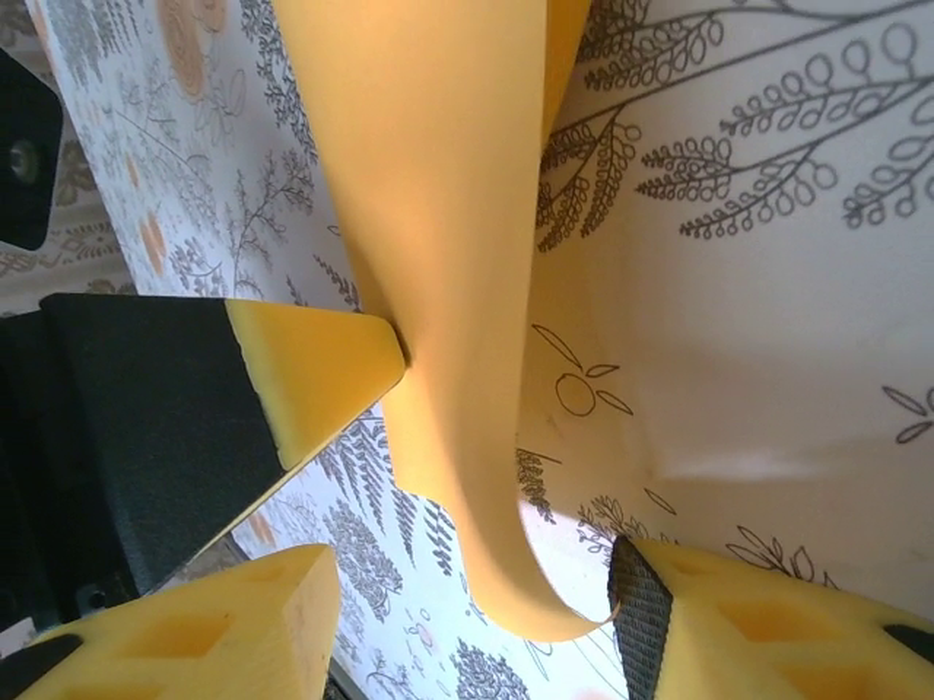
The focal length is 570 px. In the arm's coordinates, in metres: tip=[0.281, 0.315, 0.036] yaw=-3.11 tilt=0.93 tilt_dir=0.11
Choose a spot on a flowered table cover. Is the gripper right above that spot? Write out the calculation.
Flowered table cover: at (737, 171)
Going straight down, the gripper lands at: (578, 502)
Error right in the picture ≈ 0.017 m
Error up in the picture ≈ 0.062 m
Picture right, in the arm's axes = (cos(yaw), sin(yaw)) = (cos(-3.11), sin(-3.11)) = (-1.000, -0.032)
Picture up, in the arm's axes = (-sin(yaw), cos(yaw)) = (0.032, -1.000)
Move = error right × picture right + error up × picture up = 0.017 × (-1.000, -0.032) + 0.062 × (0.032, -1.000) = (-0.015, -0.063) m
Goal = tip + move = (0.281, 0.315) + (-0.015, -0.063) = (0.266, 0.252) m
Length of the move = √((-0.015)² + (-0.063)²) = 0.065 m
Lined up (within 0.02 m)? 0.065 ≥ 0.02, so no
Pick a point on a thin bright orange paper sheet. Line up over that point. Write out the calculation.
Thin bright orange paper sheet: at (426, 101)
Going straight down, the gripper lands at: (578, 502)
Error right in the picture ≈ -0.034 m
Error up in the picture ≈ 0.067 m
Picture right, in the arm's axes = (cos(yaw), sin(yaw)) = (cos(-3.11), sin(-3.11)) = (-1.000, -0.032)
Picture up, in the arm's axes = (-sin(yaw), cos(yaw)) = (0.032, -1.000)
Move = error right × picture right + error up × picture up = -0.034 × (-1.000, -0.032) + 0.067 × (0.032, -1.000) = (0.036, -0.066) m
Goal = tip + move = (0.281, 0.315) + (0.036, -0.066) = (0.317, 0.249) m
Length of the move = √(0.036² + (-0.066)²) = 0.075 m
Lined up to begin with (within 0.02 m)? 0.075 ≥ 0.02, so no
